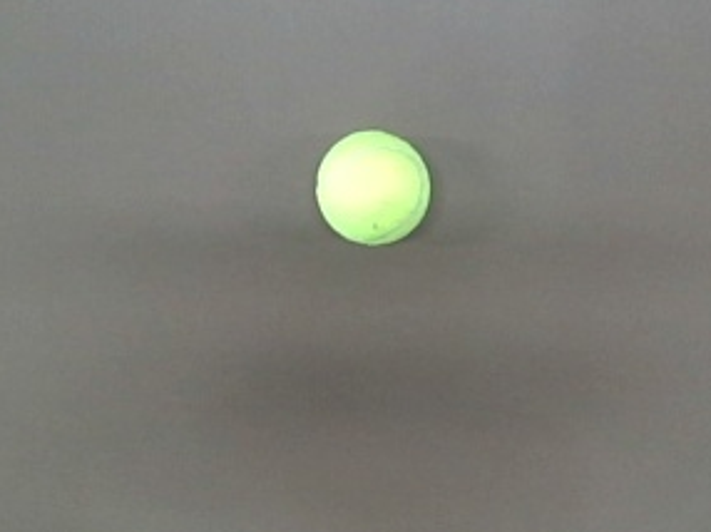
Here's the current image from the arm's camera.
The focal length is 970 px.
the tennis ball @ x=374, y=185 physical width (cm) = 6.4
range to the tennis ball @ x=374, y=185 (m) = 0.542
